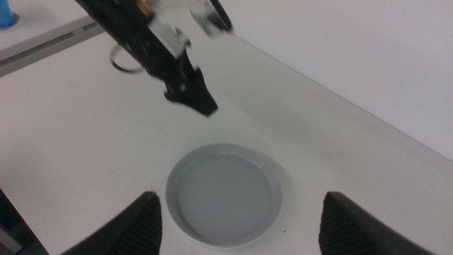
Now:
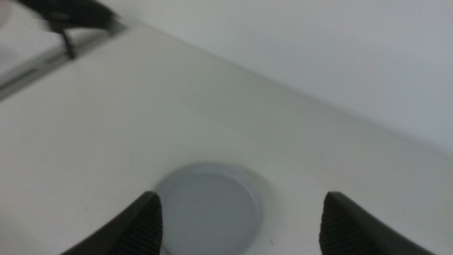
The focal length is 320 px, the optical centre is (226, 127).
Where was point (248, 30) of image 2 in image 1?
[287, 23]
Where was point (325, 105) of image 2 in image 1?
[353, 107]
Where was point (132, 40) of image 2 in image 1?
[169, 18]
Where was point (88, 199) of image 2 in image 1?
[114, 163]
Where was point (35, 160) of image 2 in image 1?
[66, 120]
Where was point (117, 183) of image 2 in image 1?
[143, 152]
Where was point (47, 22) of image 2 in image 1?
moved
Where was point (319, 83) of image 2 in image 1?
[350, 85]
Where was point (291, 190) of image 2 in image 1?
[309, 184]
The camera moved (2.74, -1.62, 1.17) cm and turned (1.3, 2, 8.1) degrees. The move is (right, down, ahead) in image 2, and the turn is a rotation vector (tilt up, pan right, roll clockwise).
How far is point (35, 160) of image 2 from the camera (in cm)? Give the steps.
Same point in image 1: (66, 120)
Lens distortion: small
With the camera's turn undone = (66, 120) rotated by (-1.3, -2, -8.1) degrees = (53, 151)
Parallax in x = 53 - 35 = 18 px
Pixels from centre = 53 - 226 = -173 px
Depth = (focal length * move right - pixels from centre * move ahead) / parallax = (320 * 2.74 - (-173) * 1.17) / 18 = (876.8 - (-202.41)) / 18 = 1079.21 / 18 = 60.0 cm
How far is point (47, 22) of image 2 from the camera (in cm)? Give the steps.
Same point in image 1: it moved, so can't triangulate
Estimated depth: about 32.6 cm
